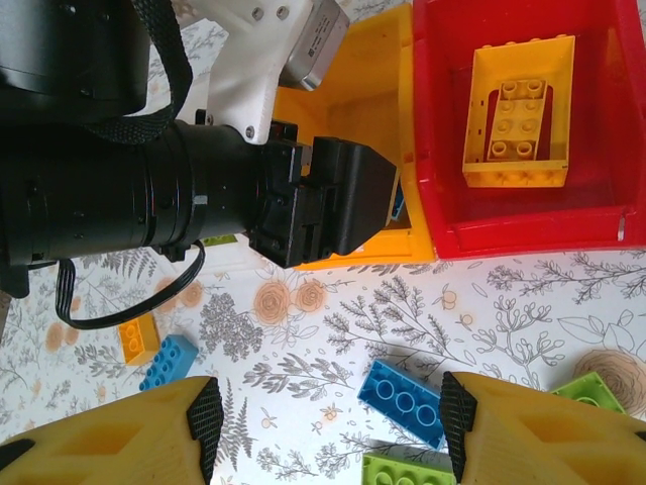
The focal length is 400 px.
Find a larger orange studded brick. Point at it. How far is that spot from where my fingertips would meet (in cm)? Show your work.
Where the fingertips would meet: at (330, 392), depth ≈ 9.3 cm
Larger orange studded brick: at (515, 111), depth ≈ 27.7 cm
Forward = object depth − fingertip depth = 27.7 − 9.3 = 18.4 cm
Right of the fingertips ≈ 13.3 cm
Down from the fingertips ≈ -12.8 cm
Distance = √(forward² + right² + down²) = √(18.4² + 13.3² + (-12.8)²) = 26.1 cm
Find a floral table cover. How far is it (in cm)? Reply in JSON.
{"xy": [333, 323], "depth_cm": 33.2}
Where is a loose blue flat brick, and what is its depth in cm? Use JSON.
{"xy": [406, 402], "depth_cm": 26.9}
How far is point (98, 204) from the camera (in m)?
0.14
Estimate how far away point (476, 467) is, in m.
0.07
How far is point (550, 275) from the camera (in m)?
0.26
